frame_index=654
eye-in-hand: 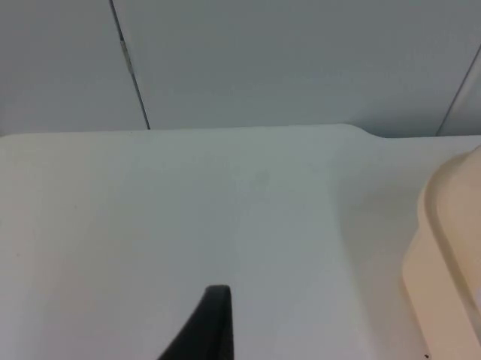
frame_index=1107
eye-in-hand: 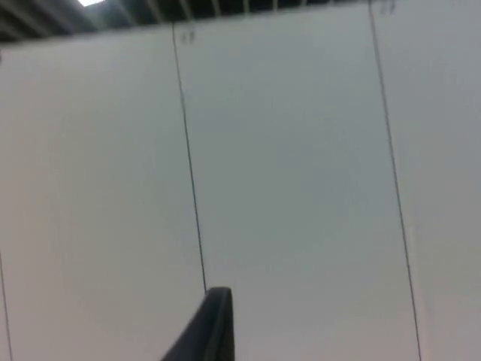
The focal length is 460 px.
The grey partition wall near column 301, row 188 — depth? 90.4 cm
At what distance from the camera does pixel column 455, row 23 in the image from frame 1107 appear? 89.9 cm
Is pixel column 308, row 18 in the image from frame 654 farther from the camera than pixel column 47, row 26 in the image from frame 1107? no
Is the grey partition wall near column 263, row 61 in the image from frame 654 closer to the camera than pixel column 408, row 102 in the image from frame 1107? yes
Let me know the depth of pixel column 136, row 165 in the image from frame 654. 59.2 cm
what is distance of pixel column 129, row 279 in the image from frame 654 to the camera 50.1 cm
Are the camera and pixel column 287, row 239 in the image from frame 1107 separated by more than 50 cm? yes
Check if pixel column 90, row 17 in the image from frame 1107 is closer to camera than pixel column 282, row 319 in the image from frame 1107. no
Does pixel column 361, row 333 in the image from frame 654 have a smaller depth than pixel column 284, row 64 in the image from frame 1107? yes
